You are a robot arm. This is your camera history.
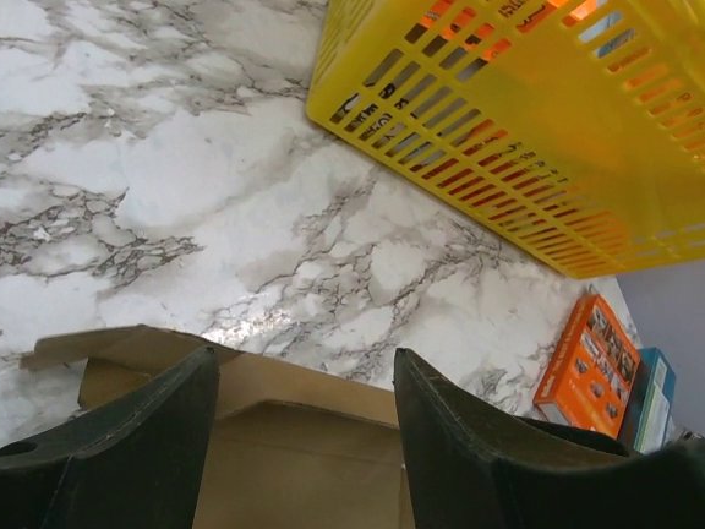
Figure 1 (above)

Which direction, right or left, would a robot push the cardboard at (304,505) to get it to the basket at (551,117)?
right
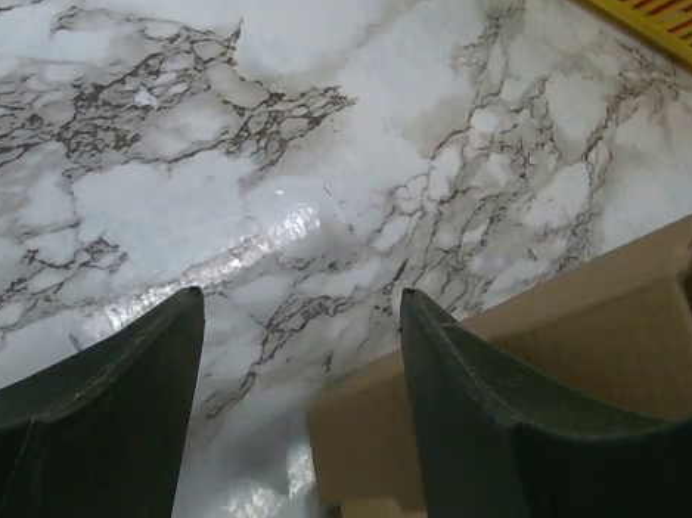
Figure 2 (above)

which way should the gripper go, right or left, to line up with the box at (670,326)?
right
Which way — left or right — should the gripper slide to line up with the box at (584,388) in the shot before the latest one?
right
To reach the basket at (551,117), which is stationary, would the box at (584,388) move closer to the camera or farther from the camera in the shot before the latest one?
closer
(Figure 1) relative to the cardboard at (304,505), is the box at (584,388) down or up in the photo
up
